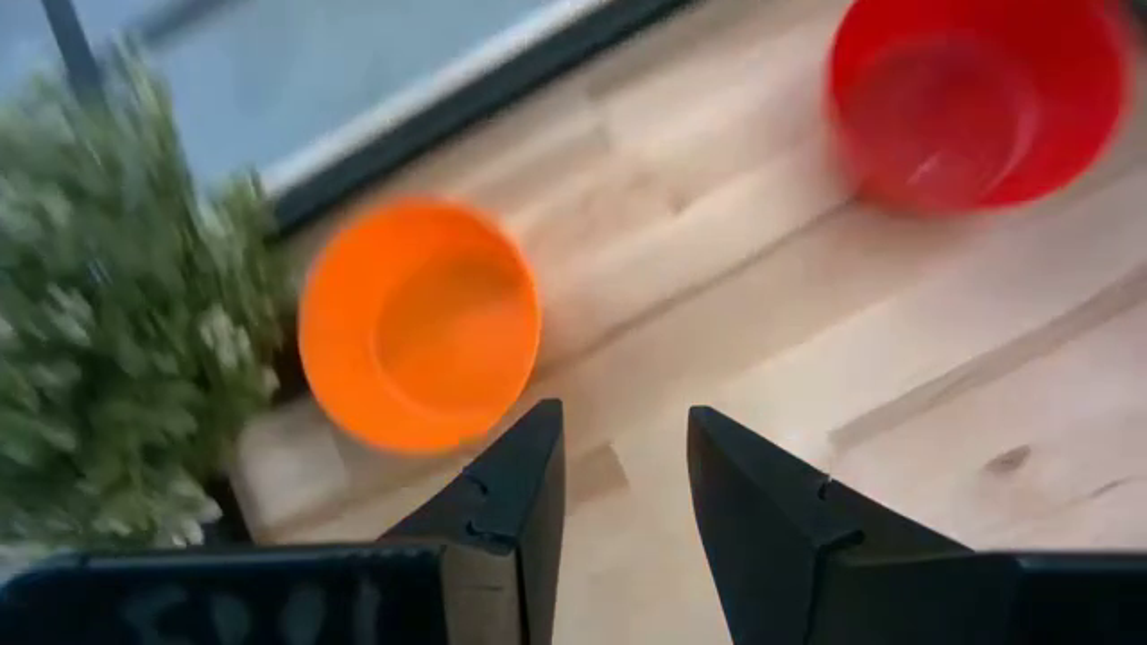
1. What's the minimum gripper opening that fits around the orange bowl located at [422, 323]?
5.0 in
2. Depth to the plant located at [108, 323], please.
7.2 in
